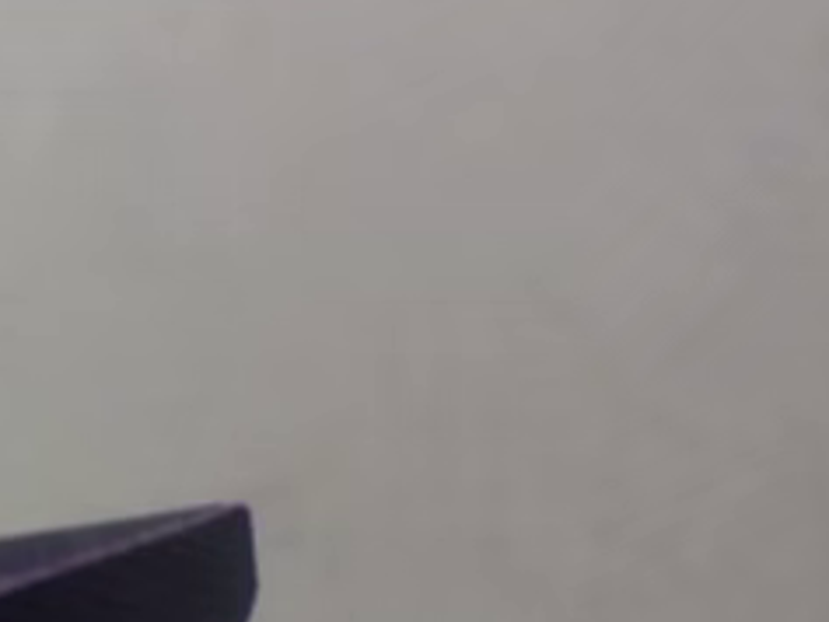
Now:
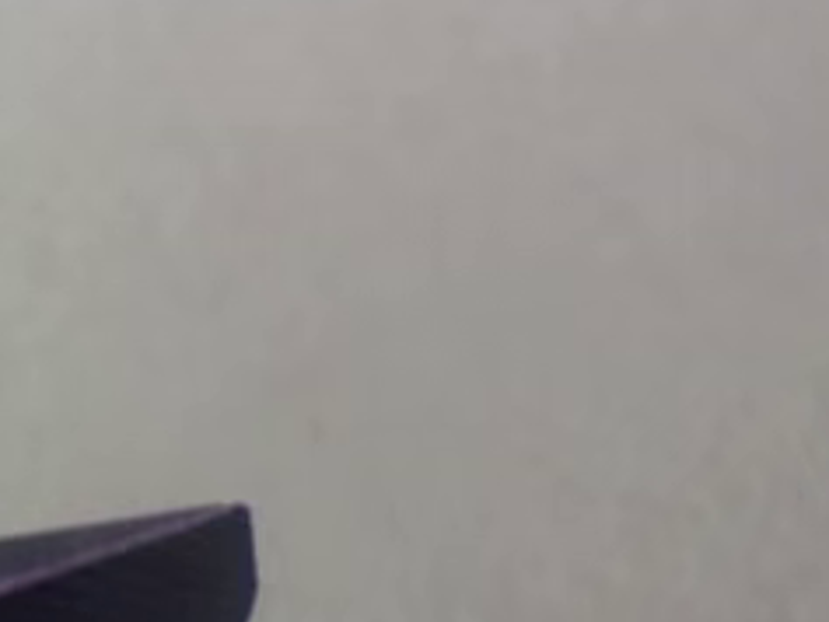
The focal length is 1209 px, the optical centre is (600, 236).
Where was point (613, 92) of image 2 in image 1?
[565, 160]
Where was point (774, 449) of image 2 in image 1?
[730, 496]
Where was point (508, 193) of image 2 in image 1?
[466, 265]
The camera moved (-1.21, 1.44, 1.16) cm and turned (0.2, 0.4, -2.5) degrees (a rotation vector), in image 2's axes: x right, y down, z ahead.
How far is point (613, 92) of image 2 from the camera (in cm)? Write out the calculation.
Same point in image 1: (565, 160)
Lens distortion: small
With the camera's turn undone = (565, 160) rotated by (-0.2, -0.4, 2.5) degrees = (560, 163)
Disparity in y = 163 - 92 = 71 px
Pixels from centre = 163 - 236 = -73 px
Depth = (focal length * move down - pixels from centre * move ahead) / disparity = (1209 * 1.44 - (-73) * 1.16) / 71 = (1740.96 - (-84.68)) / 71 = 1825.64 / 71 = 25.7 cm
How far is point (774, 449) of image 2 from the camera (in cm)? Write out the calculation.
Same point in image 1: (730, 496)
Lens distortion: small
With the camera's turn undone = (730, 496) rotated by (-0.2, -0.4, 2.5) degrees = (710, 505)
Disparity in x = 710 - 774 = -64 px
Pixels from centre = 710 - 600 = 110 px
Depth = (focal length * move right - pixels from centre * move ahead) / disparity = (1209 * (-1.21) - 110 * 1.16) / (-64) = (-1462.89 - 127.6) / (-64) = -1590.49 / (-64) = 24.9 cm
